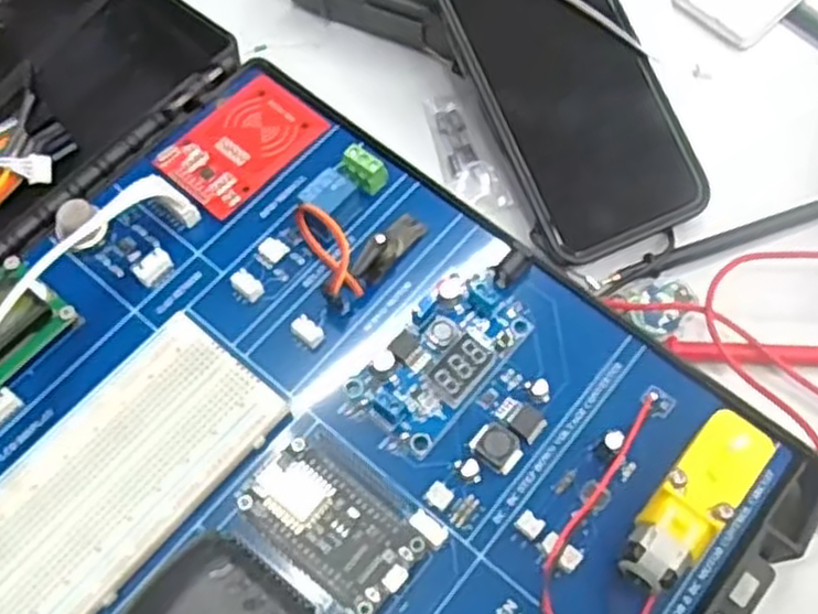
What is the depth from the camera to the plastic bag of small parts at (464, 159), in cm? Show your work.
Opposite edges: (438, 97), (498, 209)
Real size across the line of sight ≈ 5.9 cm
Apparent size = √((498 − 438)² + (209 − 97)²) = 127 px
Focal length ≈ 850 px
Depth = focal length × real size / apparent size = 850 × 5.9 / 127 = 39.5 cm
